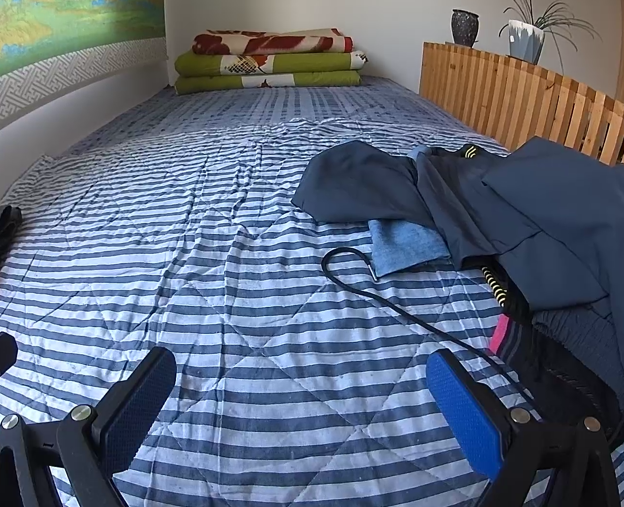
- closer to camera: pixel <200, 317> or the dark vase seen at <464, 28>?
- Pixel <200, 317>.
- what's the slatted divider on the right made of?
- Wood, by the look of it
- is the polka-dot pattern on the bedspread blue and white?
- It's blue and white, but the pattern is stripes, not polka dots.
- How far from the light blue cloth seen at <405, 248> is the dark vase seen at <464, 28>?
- 109.6 centimetres.
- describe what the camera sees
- A gripper is over a wide striped bedspread with a heap of dark clothes and a black cord on the right, folded bedding at the far end, and a vase and potted plant by a slatted rail.
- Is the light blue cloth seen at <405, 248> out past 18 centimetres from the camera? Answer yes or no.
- Yes.
